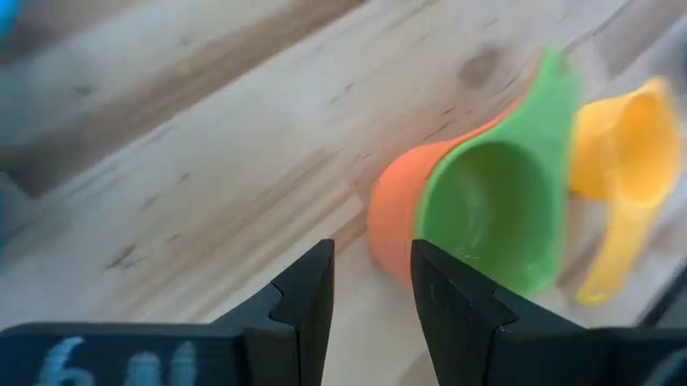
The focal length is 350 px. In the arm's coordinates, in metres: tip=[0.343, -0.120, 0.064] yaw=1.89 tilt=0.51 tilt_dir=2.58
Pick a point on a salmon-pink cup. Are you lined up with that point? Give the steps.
Salmon-pink cup: pixel (392, 220)
Where the gripper would land: (308, 229)
Gap right in the picture ≈ 0.027 m
Gap up in the picture ≈ 0.007 m
Picture right, in the arm's axes = (cos(yaw), sin(yaw)) = (cos(1.89), sin(1.89)) = (-0.314, 0.949)
Picture up, in the arm's axes = (-sin(yaw), cos(yaw)) = (-0.949, -0.314)
Move = gap right · picture right + gap up · picture up = 0.027 · (-0.314, 0.949) + 0.007 · (-0.949, -0.314) = (-0.015, 0.023) m
New position = tip + move = (0.343, -0.120) + (-0.015, 0.023) = (0.328, -0.097) m
Distance to move = √((-0.015)² + 0.023²) = 0.027 m
Lined up (within 0.02 m)? 0.027 ≥ 0.02, so no
